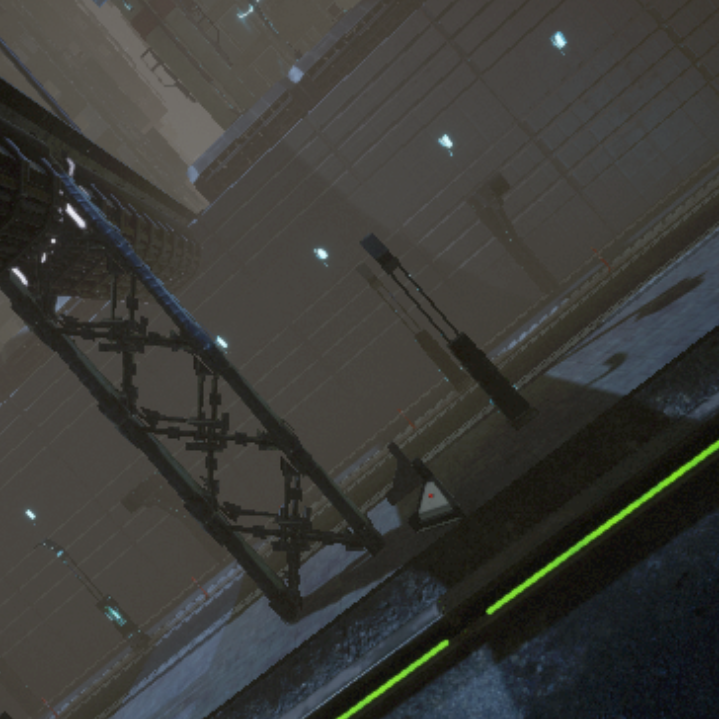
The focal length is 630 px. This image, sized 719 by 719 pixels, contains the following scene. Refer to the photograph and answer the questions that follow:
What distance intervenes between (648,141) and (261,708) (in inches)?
983

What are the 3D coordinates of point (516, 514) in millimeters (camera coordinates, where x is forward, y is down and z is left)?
(12429, 2975, -2891)

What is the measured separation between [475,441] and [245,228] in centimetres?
1483

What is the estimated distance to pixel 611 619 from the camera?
9197 millimetres

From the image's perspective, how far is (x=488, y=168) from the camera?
26706 mm

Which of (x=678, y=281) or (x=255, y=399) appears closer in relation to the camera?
(x=255, y=399)

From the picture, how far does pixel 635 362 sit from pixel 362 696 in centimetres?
844

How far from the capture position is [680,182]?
27.2 metres

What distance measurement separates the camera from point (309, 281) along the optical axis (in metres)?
27.0

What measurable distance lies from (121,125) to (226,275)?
57.0 feet

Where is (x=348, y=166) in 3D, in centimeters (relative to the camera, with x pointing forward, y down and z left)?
(2697, -795, 64)

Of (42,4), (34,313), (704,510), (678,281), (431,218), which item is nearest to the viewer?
(704,510)

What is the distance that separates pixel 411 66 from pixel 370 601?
70.6 feet

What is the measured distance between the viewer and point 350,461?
25.9 m

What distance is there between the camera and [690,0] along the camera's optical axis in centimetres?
2661

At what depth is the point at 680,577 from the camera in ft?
29.7

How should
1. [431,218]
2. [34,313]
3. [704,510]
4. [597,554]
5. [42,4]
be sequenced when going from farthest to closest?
1. [42,4]
2. [431,218]
3. [34,313]
4. [597,554]
5. [704,510]

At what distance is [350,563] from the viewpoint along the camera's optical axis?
49.0 ft

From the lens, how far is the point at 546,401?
15406 millimetres

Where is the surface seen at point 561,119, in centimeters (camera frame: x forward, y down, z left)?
(2667, -929, -764)

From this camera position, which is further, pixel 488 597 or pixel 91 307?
pixel 91 307

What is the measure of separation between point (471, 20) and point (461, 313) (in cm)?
1136

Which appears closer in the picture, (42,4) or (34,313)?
(34,313)
